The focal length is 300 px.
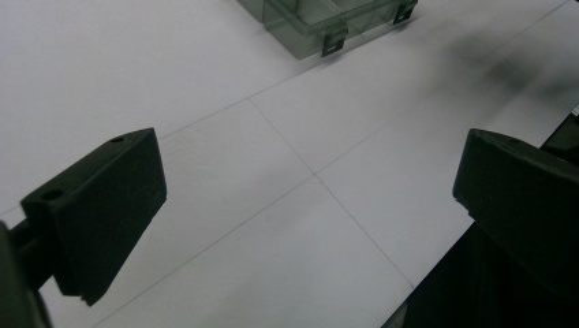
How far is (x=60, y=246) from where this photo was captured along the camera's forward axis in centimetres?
5.7

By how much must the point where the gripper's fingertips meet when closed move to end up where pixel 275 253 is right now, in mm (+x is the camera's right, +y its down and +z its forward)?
(-14, 65, 94)

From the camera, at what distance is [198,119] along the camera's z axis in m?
0.25

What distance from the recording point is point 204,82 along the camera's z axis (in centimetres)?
26.6

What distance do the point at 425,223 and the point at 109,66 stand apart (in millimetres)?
297

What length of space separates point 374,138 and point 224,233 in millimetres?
154

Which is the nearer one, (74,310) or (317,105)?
(74,310)

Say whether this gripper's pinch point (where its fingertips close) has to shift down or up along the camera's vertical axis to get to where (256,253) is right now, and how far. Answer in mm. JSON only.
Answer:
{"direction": "down", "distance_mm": 65}

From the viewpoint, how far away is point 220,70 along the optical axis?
0.28 m

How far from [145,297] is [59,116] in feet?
0.51

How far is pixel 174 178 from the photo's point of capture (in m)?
0.22

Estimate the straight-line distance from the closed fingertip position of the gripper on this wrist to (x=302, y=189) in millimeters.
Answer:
125

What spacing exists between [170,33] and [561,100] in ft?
1.45

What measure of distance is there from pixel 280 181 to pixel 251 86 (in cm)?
9.9

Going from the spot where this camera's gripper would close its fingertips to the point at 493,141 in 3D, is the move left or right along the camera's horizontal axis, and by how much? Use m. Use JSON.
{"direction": "right", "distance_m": 0.052}

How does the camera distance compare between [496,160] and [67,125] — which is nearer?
[496,160]

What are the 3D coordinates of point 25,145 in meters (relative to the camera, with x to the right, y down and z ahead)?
(-0.188, -0.013, 0.210)

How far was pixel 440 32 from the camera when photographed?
369mm

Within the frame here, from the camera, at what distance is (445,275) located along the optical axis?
21.6 cm

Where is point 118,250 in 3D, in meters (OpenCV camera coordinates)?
(-0.041, 0.021, 0.071)

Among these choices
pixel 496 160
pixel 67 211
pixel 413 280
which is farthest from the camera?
pixel 413 280

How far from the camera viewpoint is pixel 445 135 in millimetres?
284

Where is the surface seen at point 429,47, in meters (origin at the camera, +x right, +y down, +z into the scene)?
(0.166, -0.139, 0.349)

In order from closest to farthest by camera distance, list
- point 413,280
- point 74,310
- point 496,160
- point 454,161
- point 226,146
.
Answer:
1. point 496,160
2. point 74,310
3. point 413,280
4. point 226,146
5. point 454,161

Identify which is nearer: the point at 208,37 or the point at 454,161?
the point at 454,161

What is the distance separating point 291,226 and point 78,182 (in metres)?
0.16

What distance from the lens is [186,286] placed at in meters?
0.18
